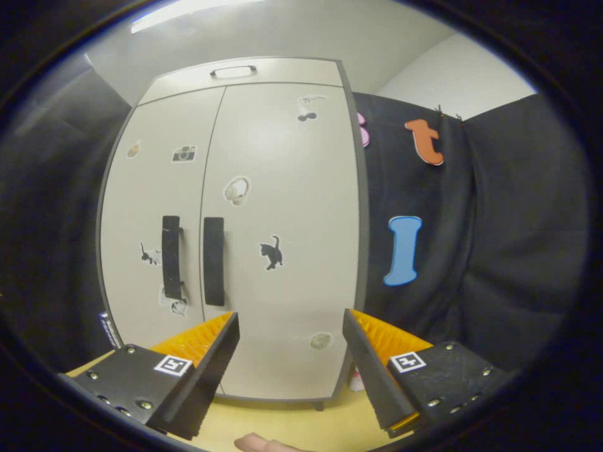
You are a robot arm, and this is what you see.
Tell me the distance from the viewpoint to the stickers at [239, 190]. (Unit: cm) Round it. 32
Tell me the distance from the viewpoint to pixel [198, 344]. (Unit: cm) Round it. 9
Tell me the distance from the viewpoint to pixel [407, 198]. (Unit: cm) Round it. 73
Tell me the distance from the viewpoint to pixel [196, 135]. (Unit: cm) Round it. 34
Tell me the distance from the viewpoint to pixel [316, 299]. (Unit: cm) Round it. 31
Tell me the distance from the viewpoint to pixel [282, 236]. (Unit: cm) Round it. 31
